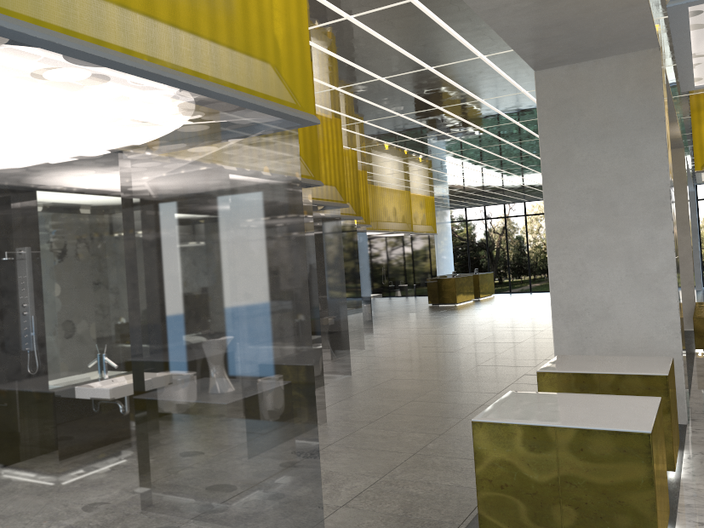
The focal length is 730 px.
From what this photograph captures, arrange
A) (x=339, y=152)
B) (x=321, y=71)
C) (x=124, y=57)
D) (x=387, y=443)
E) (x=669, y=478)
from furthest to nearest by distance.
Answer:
(x=339, y=152) → (x=321, y=71) → (x=387, y=443) → (x=669, y=478) → (x=124, y=57)

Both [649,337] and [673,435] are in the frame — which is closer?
[673,435]

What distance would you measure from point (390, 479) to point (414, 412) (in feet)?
13.0

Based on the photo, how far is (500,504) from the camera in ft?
21.8

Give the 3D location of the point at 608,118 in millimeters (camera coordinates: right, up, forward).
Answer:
(3625, 2140, 12101)

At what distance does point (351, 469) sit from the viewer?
9329 mm

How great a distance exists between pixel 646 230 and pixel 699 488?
4317 millimetres

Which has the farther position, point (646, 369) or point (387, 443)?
point (387, 443)

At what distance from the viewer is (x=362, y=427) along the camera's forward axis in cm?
1172

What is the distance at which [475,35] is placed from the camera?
1192 centimetres

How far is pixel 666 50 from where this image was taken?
14.3m

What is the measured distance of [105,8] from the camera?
418 cm

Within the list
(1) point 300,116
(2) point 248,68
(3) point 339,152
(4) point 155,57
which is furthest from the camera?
(3) point 339,152

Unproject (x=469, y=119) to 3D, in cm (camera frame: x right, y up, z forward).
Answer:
(273, 353, 1916)

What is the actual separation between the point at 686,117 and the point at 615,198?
38.7 ft

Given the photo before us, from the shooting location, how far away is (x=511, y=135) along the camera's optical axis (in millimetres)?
22480

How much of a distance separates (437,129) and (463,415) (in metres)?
9.82

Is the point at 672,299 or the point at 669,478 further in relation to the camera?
the point at 672,299

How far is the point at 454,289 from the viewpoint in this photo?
138 ft

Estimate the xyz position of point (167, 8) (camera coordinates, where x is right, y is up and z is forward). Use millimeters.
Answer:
(-1218, 1730, 4783)

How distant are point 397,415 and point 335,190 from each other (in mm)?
5938

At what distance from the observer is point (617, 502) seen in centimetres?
634

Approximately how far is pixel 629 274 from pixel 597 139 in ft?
6.73
